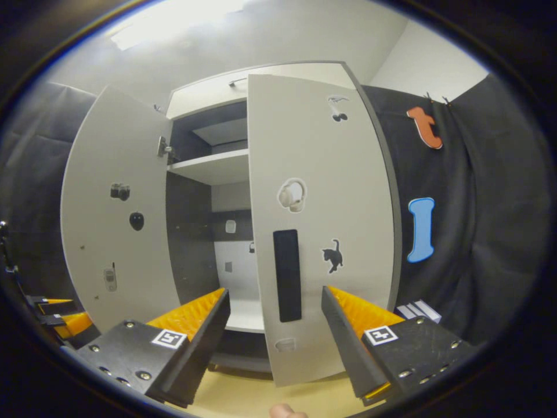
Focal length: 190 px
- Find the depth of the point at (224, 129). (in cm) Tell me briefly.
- From the lens, the point at (224, 129) is about 50.5 cm away.
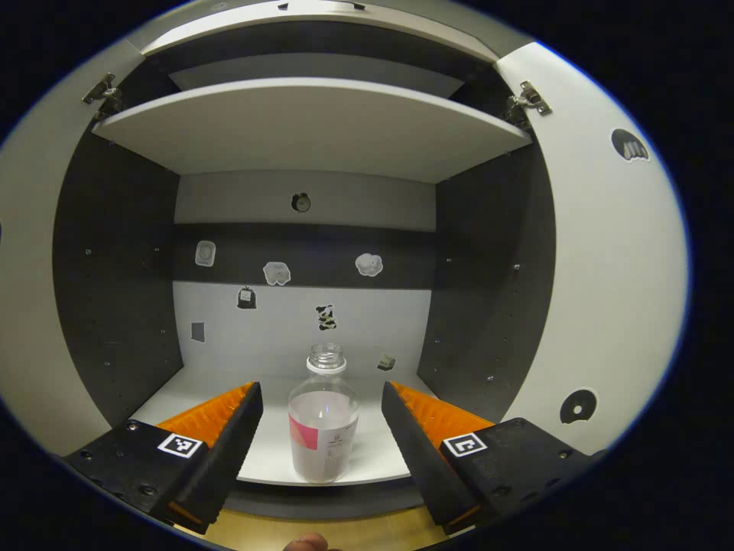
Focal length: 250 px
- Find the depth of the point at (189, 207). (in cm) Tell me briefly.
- From the lens, the point at (189, 207) is about 34.1 cm away.
